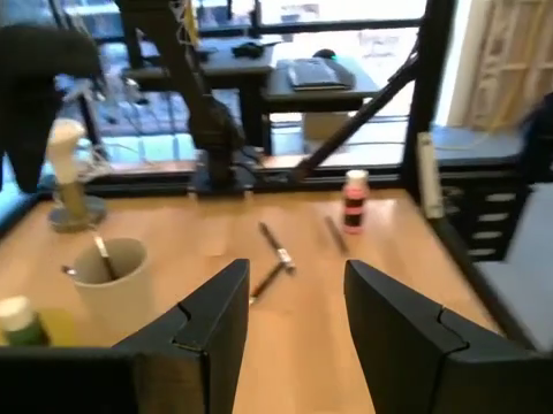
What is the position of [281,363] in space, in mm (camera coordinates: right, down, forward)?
(5, 168, 396)

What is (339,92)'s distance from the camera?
3.619 ft

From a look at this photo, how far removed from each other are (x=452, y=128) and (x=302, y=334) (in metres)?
3.503

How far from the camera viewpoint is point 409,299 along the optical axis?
80 mm

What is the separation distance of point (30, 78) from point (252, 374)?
0.329 metres

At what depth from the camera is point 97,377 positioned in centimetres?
3.5

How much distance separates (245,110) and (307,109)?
184 millimetres

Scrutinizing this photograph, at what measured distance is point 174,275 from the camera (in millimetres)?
524

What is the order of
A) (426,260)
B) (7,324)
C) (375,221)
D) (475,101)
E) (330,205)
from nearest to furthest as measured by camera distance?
(7,324) → (426,260) → (375,221) → (330,205) → (475,101)

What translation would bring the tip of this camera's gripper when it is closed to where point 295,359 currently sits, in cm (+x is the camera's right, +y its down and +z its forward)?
(1.5, 14.5, 29.2)

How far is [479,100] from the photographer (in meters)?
3.332

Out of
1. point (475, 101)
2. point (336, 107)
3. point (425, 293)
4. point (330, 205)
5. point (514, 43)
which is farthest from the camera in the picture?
point (475, 101)

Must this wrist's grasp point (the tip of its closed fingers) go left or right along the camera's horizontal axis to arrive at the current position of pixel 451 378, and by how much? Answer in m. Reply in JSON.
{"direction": "right", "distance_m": 0.021}

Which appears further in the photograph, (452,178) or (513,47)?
(513,47)

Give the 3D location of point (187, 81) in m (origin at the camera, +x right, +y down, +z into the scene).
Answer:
(-0.133, -0.186, 0.547)

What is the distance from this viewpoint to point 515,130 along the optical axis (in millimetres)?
3346

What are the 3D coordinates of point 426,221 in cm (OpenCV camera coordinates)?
(25.0, 2.4, 63.0)

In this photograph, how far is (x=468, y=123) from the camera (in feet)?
11.352

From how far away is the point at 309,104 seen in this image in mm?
1112

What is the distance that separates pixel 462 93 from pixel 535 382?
3.792m

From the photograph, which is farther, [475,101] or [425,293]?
[475,101]

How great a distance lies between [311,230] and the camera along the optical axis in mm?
615

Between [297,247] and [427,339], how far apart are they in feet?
1.684

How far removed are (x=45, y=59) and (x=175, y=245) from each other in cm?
40.8

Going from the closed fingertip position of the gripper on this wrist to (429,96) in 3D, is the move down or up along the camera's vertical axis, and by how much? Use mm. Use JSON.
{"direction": "up", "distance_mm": 206}

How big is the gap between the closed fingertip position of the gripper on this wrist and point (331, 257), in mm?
453

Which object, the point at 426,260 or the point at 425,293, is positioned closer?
the point at 425,293
